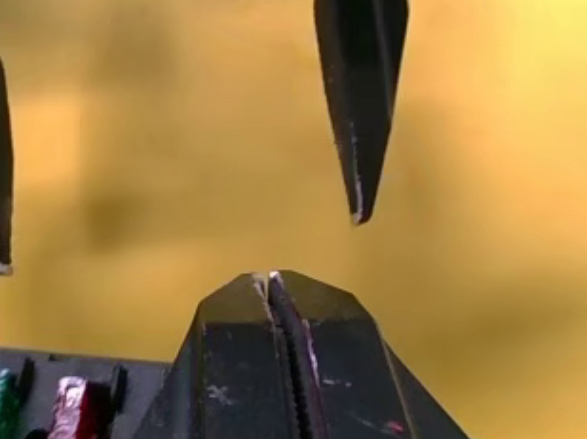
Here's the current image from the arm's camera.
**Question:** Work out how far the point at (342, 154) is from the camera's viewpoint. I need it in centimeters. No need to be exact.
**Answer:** 16 cm

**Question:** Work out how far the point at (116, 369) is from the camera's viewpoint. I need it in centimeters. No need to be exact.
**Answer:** 13 cm

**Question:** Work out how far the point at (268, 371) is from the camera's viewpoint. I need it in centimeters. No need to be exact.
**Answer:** 7 cm

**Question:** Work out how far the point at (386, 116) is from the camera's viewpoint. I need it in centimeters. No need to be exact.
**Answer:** 15 cm

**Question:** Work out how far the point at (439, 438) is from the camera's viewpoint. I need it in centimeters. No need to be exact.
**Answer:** 7 cm

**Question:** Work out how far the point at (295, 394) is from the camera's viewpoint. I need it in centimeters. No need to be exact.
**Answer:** 7 cm

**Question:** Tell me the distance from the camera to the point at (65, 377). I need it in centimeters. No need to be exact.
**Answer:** 13 cm

